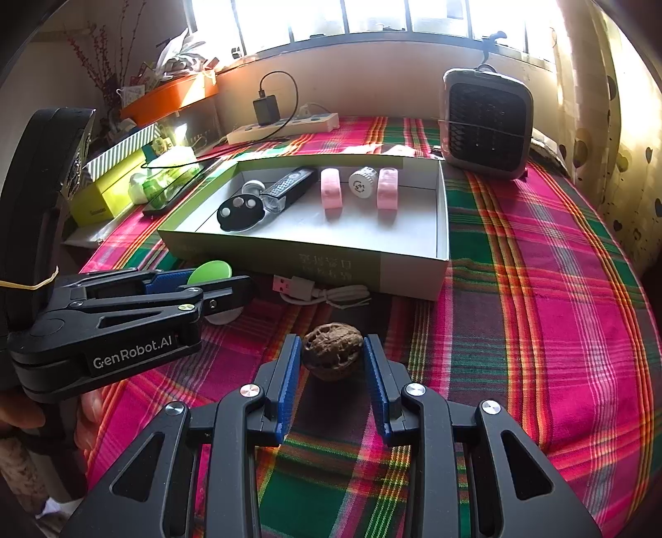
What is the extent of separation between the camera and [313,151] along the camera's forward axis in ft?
1.18

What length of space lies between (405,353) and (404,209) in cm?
13.6

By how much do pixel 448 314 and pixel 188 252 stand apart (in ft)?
0.69

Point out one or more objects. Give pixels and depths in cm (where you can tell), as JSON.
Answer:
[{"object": "wrinkled brown walnut", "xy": [332, 350], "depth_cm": 11.2}, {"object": "coiled white USB cable", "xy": [327, 292]}]

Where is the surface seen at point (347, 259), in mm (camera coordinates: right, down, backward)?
(10, -11, -145)

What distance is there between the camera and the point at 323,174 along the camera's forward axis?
0.762 feet

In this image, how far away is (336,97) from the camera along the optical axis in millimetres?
492

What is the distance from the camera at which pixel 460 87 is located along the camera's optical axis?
0.19 metres

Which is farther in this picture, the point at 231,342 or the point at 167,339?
the point at 231,342

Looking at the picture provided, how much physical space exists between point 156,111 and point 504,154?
67.4cm

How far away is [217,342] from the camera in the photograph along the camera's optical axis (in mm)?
153

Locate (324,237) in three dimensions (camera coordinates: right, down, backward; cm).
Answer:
(-0.4, -3.3, -20.6)

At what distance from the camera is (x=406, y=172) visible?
0.23m

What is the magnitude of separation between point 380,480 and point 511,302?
0.14 m

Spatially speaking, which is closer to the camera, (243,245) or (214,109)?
(243,245)

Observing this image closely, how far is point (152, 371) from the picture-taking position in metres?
0.14

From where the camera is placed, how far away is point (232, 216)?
221 millimetres

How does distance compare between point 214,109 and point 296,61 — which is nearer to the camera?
point 296,61
